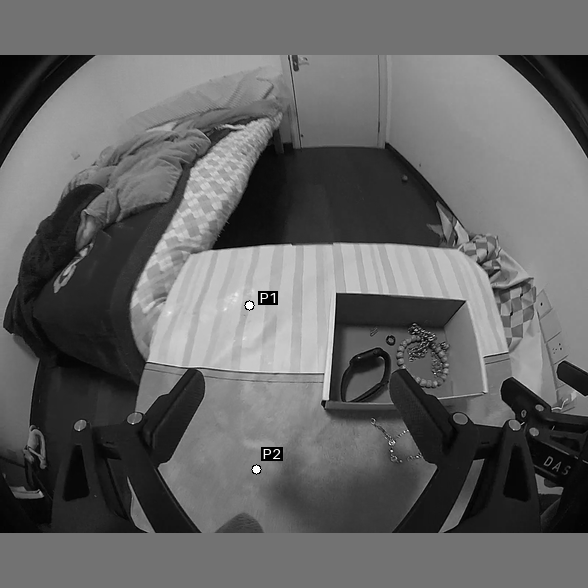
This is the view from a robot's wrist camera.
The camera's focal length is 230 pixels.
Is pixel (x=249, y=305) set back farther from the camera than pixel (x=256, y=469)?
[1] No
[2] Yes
[2] Yes
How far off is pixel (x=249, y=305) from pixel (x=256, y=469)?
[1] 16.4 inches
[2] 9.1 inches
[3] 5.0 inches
[2] 9.1 inches
